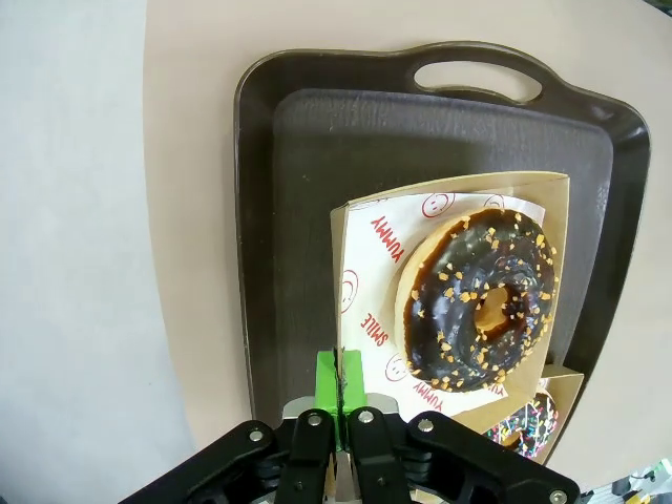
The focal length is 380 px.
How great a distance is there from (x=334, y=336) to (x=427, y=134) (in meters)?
0.153

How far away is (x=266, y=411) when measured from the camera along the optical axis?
0.285 m

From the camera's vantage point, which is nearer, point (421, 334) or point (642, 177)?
point (421, 334)

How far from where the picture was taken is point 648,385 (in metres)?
0.320

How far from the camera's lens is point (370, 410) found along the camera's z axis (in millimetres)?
104

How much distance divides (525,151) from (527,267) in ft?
0.377

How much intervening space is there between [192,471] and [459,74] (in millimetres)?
240

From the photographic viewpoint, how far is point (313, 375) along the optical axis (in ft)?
0.926

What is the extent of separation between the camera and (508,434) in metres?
0.267

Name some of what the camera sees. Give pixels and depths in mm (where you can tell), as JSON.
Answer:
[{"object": "sprinkled donut", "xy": [522, 426], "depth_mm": 264}, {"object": "carton", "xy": [370, 223], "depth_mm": 145}, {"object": "dark chocolate donut", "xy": [478, 314]}]

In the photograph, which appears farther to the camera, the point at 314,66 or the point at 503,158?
the point at 503,158

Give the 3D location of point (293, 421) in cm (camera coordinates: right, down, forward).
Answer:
(-1.2, 4.8, 10.3)

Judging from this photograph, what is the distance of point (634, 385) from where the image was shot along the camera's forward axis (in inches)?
12.47

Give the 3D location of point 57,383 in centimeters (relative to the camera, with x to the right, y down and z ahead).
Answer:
(-84.2, 38.4, 88.5)

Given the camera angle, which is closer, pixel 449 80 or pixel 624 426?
pixel 449 80

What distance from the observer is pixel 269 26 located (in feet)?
0.660

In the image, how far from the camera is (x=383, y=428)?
0.095m

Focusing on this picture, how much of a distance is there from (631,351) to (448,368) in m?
0.297
